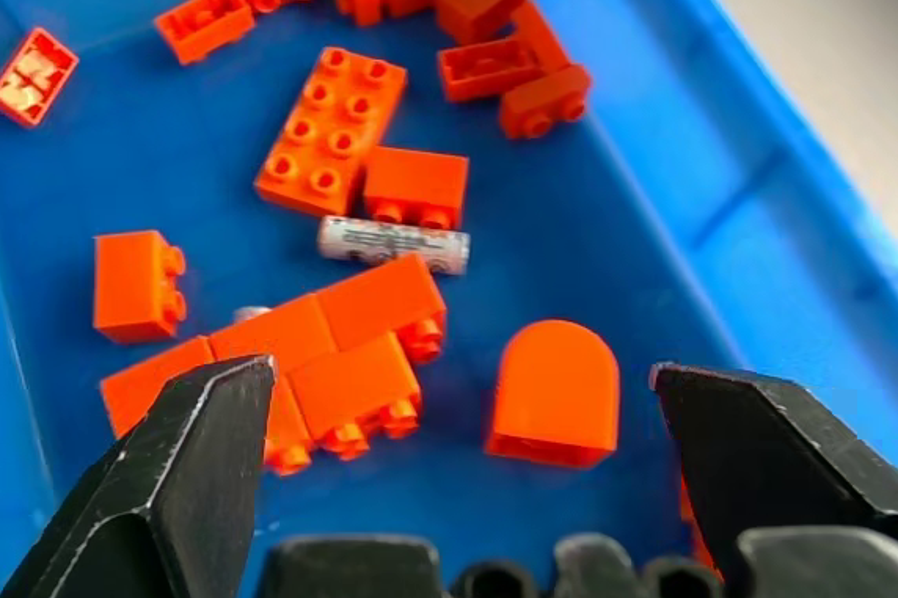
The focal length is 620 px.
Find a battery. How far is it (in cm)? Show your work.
Pixel: (369, 242)
Edge pixels: (318, 234), (468, 255)
Apparent size = √((468 - 318)² + (255 - 234)²) = 151 px
Actual size ≈ 4.4 cm
Depth = focal length × actual size / apparent size = 620 × 4.4 / 151 = 18.1 cm
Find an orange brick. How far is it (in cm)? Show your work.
Pixel: (138, 302)
Edge pixels: (140, 231), (140, 341)
Apparent size = 341 - 231 = 110 px
Actual size ≈ 3.2 cm
Depth = focal length × actual size / apparent size = 620 × 3.2 / 110 = 18.0 cm
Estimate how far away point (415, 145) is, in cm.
20.6
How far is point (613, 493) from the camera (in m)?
0.167
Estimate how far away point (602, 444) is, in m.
0.146
